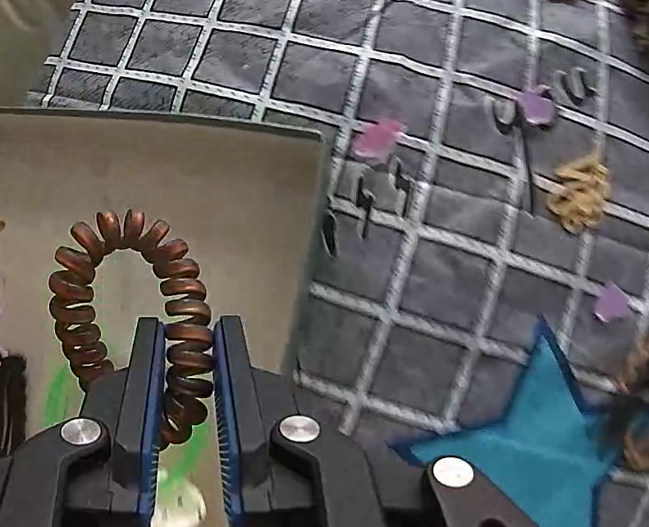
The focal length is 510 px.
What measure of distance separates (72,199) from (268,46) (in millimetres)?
130

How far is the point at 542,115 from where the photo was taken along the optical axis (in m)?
0.227

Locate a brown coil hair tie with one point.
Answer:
[129,284]

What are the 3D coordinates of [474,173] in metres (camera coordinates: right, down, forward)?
(0.072, -0.039, 0.227)

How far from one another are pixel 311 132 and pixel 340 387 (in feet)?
0.361

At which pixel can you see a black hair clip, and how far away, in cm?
[6, 407], 22.1 cm

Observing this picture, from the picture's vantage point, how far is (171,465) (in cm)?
20.4

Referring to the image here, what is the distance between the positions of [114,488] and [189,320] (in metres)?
0.057

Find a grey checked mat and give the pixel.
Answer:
[363, 18]

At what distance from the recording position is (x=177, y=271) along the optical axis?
0.399 ft

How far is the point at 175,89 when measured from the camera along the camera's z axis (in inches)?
9.46

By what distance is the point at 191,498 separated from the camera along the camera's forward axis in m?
0.196

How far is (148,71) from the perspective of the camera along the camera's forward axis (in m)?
0.244

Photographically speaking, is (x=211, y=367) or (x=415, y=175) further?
(x=415, y=175)

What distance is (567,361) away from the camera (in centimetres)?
21.4

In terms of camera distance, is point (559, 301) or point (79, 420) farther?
point (559, 301)

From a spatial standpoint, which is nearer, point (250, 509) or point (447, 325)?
point (250, 509)

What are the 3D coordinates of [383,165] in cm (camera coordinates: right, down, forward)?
(2.8, -4.4, 23.0)

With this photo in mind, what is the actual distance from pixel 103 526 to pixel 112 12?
281 mm

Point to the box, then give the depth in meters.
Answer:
(281, 239), 0.225 meters

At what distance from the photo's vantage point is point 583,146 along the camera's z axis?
0.224 m
